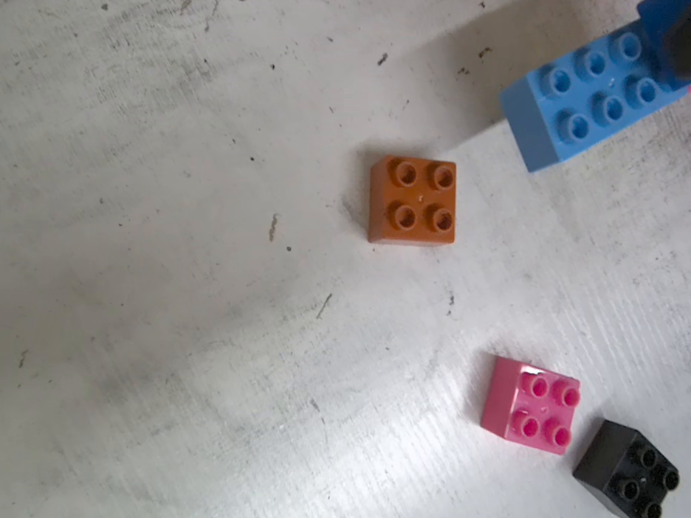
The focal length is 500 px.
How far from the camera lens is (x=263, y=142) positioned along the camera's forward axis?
204mm

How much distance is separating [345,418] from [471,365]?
6.2cm

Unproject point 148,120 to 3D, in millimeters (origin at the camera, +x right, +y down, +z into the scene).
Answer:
(-77, -50, 193)

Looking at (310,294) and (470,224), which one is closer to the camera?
(310,294)

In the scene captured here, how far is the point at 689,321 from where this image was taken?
0.258 m

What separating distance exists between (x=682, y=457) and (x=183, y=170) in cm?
27.7

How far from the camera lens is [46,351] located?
7.04 inches

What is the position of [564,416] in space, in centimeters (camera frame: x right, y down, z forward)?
(9.5, 6.5, 21.3)

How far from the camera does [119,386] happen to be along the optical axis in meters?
0.185

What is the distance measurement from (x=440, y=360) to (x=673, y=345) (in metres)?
0.131

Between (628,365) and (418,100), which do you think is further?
(628,365)

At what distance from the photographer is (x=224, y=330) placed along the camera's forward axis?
0.196 meters

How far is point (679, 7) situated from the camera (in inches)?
7.13

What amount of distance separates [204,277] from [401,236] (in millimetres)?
80

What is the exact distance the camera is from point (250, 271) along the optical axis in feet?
0.656

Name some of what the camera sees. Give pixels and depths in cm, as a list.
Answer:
- orange brick (415, 201): 20.0 cm

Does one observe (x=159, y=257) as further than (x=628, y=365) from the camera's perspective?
No

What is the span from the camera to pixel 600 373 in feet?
0.794
